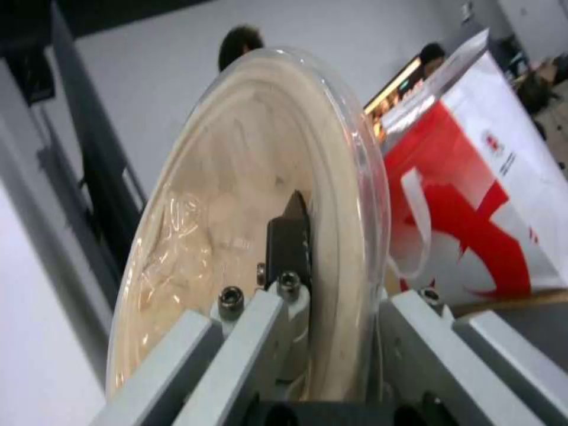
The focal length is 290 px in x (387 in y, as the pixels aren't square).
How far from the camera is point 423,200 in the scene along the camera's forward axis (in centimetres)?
46.0

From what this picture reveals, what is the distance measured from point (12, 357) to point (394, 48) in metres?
5.475

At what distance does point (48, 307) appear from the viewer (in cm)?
61.1

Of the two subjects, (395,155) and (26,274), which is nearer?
(395,155)

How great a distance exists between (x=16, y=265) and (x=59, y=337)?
0.144 meters

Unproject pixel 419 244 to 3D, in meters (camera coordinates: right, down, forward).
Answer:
(0.235, 0.037, 0.497)

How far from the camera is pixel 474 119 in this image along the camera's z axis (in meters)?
0.486

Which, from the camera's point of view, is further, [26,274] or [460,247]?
[26,274]

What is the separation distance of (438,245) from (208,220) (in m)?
0.448

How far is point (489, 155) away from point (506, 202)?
0.201 ft

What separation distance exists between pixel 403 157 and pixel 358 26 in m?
4.845

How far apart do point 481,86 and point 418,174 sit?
0.200m

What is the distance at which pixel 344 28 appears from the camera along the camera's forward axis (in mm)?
4515

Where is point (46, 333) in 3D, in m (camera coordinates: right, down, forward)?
(-0.504, 0.188, 0.601)

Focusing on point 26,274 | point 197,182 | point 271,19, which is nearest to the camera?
point 197,182

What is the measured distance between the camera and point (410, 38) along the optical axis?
4993 millimetres

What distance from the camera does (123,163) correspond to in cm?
68.3

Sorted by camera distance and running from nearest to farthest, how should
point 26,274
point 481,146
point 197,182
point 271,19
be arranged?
point 197,182
point 481,146
point 26,274
point 271,19

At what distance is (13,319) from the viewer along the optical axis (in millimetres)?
583

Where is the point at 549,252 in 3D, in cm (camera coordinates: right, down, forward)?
(40.4, 4.2, 43.4)

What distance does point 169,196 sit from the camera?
7.85 inches

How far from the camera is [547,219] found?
0.455m

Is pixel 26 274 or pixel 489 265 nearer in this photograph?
pixel 489 265
